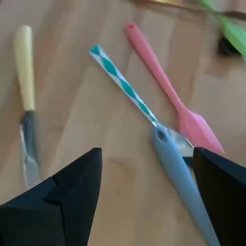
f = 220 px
side-to-side offset of the pink spatula seen at (168,92) from fingertips
Options: right 3.3 cm | left 3.3 cm
right 3.3 cm
is the grey spatula seen at (182,180) left of the jaws
Options: Yes | No
No
how much up/down does the arm need to go, in the gripper's own frame, to face the grey spatula seen at (182,180) straight on
Options: down 8.5 cm | up 8.5 cm
down 8.5 cm
How much distance separates the camera from the grey spatula seen at (182,180)?
Options: 23.4 cm | 33.5 cm
23.4 cm
From the fingertips, how far forward (along the gripper axis) is the pink spatula seen at (168,92)?
Options: 31.1 cm | 16.8 cm
16.8 cm
